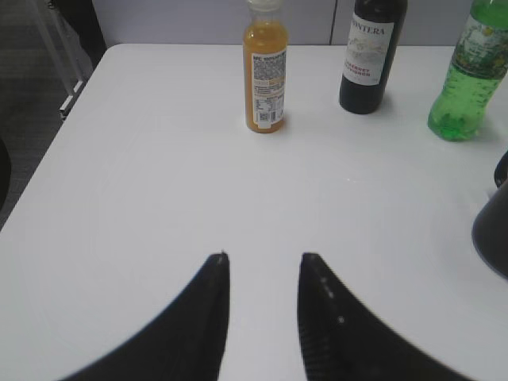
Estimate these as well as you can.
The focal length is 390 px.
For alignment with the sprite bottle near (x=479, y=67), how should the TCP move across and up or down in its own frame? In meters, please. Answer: right by 0.227 and up by 0.039
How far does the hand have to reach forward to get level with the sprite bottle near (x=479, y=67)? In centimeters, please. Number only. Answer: 32.2
